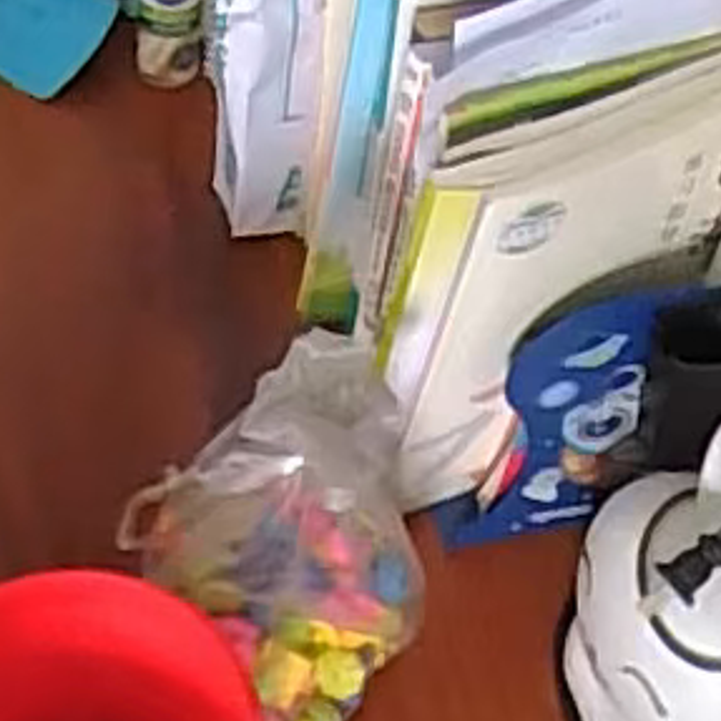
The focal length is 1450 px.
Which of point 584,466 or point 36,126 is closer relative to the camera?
point 584,466

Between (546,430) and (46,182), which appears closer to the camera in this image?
(546,430)

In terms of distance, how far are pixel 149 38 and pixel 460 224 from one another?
43.8 cm

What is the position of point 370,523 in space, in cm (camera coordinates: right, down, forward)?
(0.5, 7.4, 68.3)

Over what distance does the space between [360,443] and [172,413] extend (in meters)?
0.340

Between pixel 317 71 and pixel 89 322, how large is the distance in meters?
0.211

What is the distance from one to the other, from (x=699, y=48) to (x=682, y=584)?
8.55 inches

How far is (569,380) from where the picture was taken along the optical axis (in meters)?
0.634

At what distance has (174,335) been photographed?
0.852 meters

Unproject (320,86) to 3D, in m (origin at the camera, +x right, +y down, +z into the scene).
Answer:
(-0.022, -0.152, 0.791)

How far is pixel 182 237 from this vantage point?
0.870 meters

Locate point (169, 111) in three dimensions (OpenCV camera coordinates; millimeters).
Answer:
(-123, -160, 923)

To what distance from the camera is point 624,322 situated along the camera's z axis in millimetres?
611

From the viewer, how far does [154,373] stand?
845 mm

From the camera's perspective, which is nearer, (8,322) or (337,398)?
(337,398)

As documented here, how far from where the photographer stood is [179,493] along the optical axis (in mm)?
661

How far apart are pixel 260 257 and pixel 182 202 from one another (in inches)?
2.54

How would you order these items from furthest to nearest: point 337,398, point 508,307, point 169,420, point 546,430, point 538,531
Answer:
point 169,420 → point 538,531 → point 546,430 → point 508,307 → point 337,398

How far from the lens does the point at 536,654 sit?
702 mm

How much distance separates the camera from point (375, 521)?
684mm

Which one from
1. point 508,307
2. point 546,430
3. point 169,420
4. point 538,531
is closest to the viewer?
point 508,307

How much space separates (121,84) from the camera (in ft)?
3.078

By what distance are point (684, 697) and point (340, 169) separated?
29.8cm
